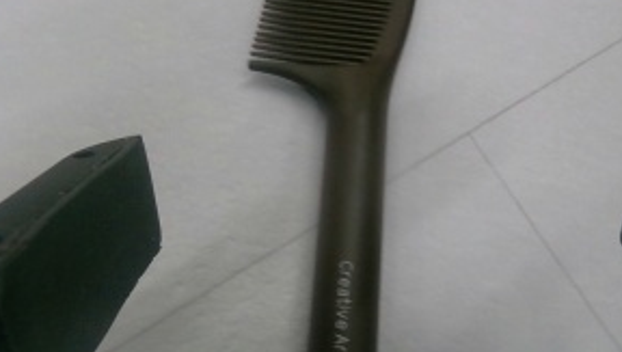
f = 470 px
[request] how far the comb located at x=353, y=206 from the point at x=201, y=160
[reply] 4.9 cm
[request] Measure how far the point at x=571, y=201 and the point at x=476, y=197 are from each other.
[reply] 3.5 cm
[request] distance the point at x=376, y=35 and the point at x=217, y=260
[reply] 8.9 cm
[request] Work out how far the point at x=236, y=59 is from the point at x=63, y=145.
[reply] 5.7 cm
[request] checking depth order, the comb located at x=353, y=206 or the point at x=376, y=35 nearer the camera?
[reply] the comb located at x=353, y=206
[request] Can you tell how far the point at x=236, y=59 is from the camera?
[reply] 15.8 cm
